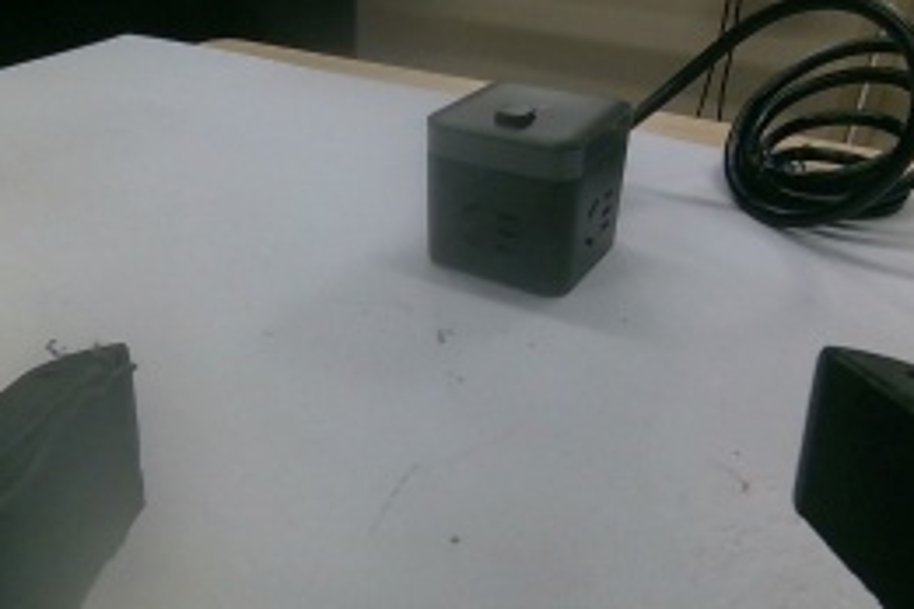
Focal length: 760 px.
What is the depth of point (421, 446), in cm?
21.2
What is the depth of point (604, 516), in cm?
18.9
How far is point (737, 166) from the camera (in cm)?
34.0
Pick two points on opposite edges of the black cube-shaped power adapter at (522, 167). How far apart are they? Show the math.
Physical size ≈ 7.3 cm
Opposite edges: (505, 280), (535, 90)
Size in pixels = √((535 − 505)² + (280 − 90)²) = 192 px
